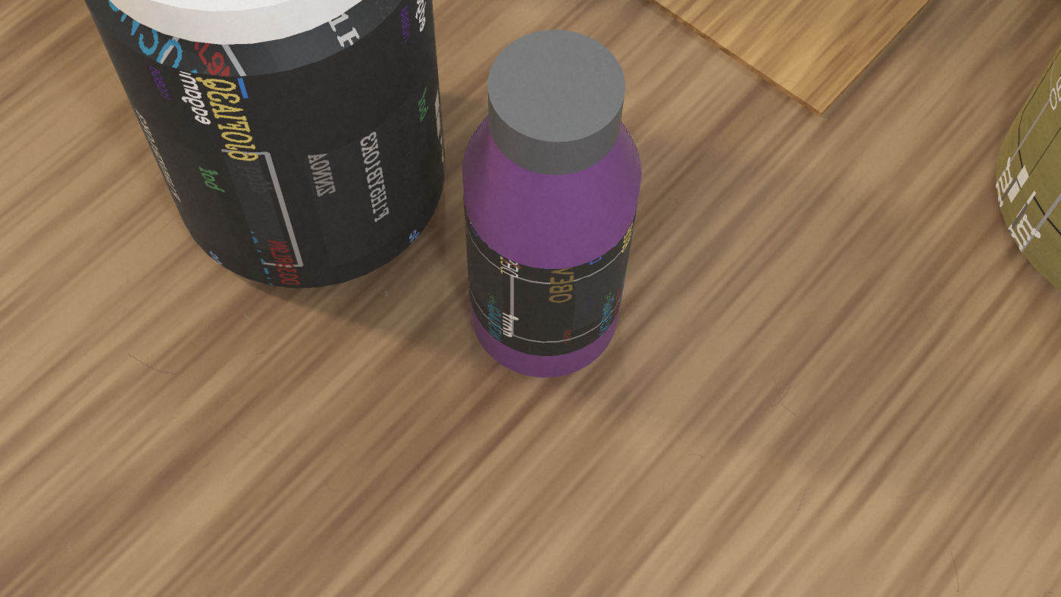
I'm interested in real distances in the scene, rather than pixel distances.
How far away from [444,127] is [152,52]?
0.441 feet

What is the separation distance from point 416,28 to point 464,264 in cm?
9.3

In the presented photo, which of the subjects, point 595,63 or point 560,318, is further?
point 560,318

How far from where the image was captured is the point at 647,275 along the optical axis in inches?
15.09

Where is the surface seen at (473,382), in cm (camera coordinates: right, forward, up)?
(-1.6, 36.7, -2.4)

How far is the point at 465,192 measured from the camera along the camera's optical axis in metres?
0.307

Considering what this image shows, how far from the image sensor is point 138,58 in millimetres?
288

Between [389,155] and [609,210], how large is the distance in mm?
67

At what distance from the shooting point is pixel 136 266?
0.382 meters

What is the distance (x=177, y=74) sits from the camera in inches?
11.26

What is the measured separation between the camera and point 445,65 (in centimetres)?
41.7

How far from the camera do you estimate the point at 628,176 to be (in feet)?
0.987

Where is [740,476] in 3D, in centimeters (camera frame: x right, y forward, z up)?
(5.8, 35.5, -4.9)

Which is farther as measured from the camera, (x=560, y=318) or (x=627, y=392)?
(x=627, y=392)

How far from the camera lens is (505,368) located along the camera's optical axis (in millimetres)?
369

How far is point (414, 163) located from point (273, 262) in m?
0.049

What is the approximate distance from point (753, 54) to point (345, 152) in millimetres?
160

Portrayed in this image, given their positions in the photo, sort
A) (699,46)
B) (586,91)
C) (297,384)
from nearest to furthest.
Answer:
(586,91)
(297,384)
(699,46)

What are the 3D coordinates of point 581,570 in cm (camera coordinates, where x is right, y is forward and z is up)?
(1.4, 34.2, -7.2)

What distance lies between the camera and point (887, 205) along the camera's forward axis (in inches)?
15.57

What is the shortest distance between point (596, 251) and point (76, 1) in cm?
22.3

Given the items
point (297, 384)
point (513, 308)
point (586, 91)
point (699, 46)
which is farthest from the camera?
point (699, 46)
